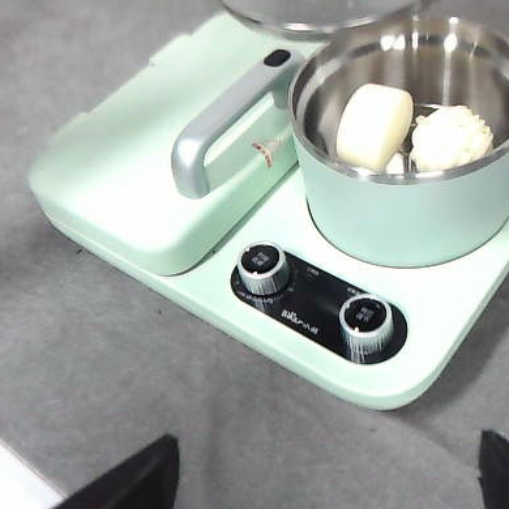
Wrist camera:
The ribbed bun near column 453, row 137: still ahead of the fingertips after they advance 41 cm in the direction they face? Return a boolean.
false
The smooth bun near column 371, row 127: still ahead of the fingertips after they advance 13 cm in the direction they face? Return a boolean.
true
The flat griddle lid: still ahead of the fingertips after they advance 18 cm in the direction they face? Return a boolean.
true
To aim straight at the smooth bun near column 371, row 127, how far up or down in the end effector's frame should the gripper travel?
up by 4.5 cm
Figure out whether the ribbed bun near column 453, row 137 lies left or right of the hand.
right
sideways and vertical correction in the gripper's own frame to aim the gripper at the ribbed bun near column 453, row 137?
right by 7.9 cm; up by 4.0 cm
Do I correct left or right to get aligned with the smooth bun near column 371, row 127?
right
